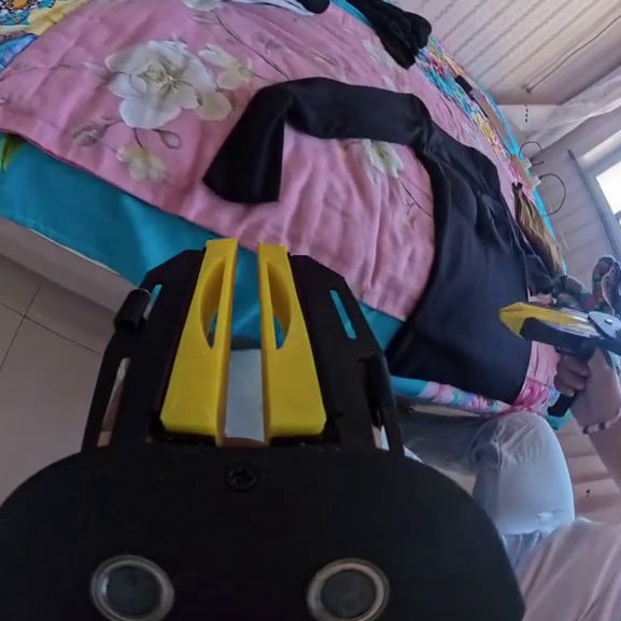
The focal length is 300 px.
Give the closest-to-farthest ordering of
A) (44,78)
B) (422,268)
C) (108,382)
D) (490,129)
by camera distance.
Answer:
(108,382) < (44,78) < (422,268) < (490,129)

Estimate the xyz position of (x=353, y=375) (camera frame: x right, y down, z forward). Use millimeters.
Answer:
(11, 17, 79)

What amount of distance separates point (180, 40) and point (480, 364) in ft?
2.099

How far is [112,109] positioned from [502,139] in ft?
5.556

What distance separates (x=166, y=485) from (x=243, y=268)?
237mm

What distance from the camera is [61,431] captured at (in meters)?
0.525

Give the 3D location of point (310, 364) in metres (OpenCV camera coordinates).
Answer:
(0.000, 0.014, 0.079)

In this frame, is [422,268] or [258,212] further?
[422,268]

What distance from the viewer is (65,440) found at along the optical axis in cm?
52.4

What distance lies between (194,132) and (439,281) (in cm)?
35.2

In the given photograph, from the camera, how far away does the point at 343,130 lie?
1.145ft

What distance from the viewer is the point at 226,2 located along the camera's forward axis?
31.1cm

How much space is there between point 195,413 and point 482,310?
0.527 metres

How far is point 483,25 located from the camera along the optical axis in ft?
4.075

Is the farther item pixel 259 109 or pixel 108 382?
pixel 259 109

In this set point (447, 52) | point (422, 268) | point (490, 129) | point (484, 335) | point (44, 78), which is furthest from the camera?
point (447, 52)

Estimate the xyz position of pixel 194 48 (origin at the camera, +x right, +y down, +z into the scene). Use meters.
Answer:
(-0.119, -0.280, 0.230)

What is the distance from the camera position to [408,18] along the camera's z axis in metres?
0.746

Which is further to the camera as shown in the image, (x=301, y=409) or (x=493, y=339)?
(x=493, y=339)

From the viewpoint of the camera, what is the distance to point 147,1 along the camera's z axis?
20.2 cm

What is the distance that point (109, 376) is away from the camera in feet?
0.219

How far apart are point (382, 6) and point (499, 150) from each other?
0.793 m

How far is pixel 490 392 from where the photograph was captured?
0.574 metres
